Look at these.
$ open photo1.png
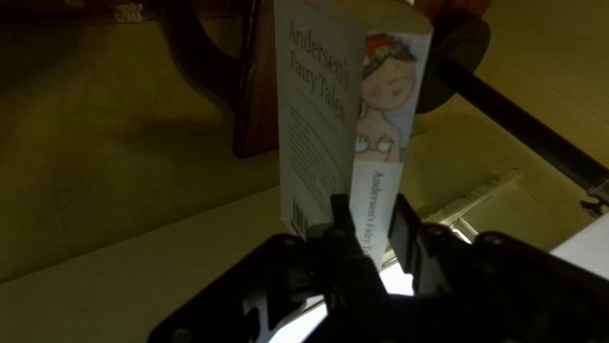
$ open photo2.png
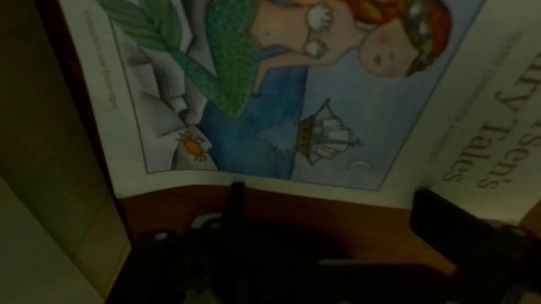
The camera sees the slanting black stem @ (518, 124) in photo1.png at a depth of 44.0 cm.
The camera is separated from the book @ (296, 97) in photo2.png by 12.9 cm.
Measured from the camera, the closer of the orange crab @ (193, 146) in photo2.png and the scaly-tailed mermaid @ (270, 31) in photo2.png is the scaly-tailed mermaid.
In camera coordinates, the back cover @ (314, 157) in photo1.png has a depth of 18.6 cm.
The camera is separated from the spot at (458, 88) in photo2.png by 12.0 cm.
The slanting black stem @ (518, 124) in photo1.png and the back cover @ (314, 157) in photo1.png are 36.9 cm apart.
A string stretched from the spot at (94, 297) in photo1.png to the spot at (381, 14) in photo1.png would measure 36.6 cm.
